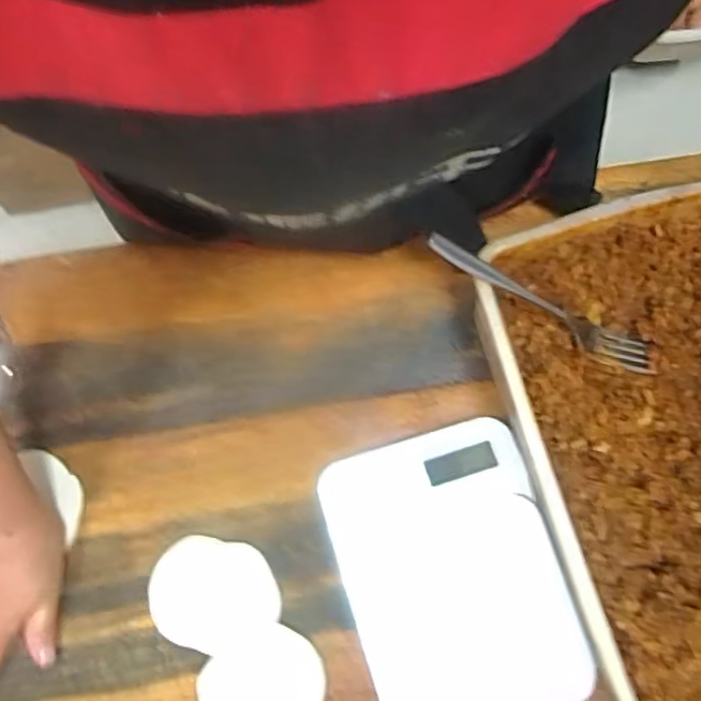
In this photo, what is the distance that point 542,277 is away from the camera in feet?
1.54

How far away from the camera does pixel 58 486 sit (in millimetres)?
503

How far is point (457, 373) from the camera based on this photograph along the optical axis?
0.52 meters

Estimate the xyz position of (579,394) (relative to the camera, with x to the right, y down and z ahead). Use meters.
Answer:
(0.167, 0.033, 0.496)

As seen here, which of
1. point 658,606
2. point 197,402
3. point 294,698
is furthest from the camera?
point 197,402

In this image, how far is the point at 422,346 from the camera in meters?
0.53

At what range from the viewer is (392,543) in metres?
0.48

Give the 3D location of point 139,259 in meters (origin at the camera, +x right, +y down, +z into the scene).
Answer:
(-0.169, -0.073, 0.545)

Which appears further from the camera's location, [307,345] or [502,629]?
[307,345]

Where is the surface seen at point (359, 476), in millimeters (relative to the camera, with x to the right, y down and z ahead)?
(7, 92, 495)

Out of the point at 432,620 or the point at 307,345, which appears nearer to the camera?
the point at 432,620

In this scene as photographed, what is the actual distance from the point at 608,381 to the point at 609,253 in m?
0.09

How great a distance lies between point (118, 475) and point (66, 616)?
0.10 meters

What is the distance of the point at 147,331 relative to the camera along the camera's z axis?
532mm

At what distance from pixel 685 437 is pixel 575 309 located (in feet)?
0.43

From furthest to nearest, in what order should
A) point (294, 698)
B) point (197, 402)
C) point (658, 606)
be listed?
point (197, 402) > point (294, 698) > point (658, 606)

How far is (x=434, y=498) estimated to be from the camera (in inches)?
19.18

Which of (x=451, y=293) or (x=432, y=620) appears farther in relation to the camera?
(x=451, y=293)

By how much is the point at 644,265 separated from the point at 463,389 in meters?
0.16

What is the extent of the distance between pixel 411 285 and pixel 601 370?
0.512 feet

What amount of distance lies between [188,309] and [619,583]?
0.37 metres

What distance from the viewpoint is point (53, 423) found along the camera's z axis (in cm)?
51.4

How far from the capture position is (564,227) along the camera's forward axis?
444 millimetres
